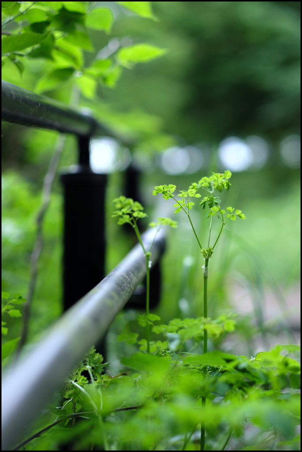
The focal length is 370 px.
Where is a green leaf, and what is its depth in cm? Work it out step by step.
Position in the image: (209, 359)
Edges: (183, 360), (236, 356)
Apparent size = sqrt((236 - 183)^2 + (360 - 356)^2) = 53 px
Real size: about 5.5 cm
Depth = focal length * real size / apparent size = 370 * 5.5 / 53 = 38.4 cm
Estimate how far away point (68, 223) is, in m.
0.761
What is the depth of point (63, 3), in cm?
58.2
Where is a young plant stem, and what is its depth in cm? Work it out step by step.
Position in the image: (147, 287)
Edges: (135, 222), (149, 352)
Apparent size = sqrt((149 - 135)^2 + (352 - 222)^2) = 131 px
Real size: about 18.0 cm
Depth = focal length * real size / apparent size = 370 * 18.0 / 131 = 50.8 cm
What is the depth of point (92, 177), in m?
0.772
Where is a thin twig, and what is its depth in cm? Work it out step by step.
Position in the image: (39, 223)
Edges: (15, 360), (73, 85)
Apparent size = sqrt((73 - 15)^2 + (360 - 85)^2) = 281 px
Real size: about 68.4 cm
Depth = focal length * real size / apparent size = 370 * 68.4 / 281 = 90.1 cm
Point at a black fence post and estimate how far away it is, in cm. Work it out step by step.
Position in the image: (83, 228)
Edges: (86, 136), (100, 351)
Apparent size = sqrt((100 - 86)^2 + (351 - 136)^2) = 215 px
Real size: about 44.1 cm
Depth = focal length * real size / apparent size = 370 * 44.1 / 215 = 75.9 cm
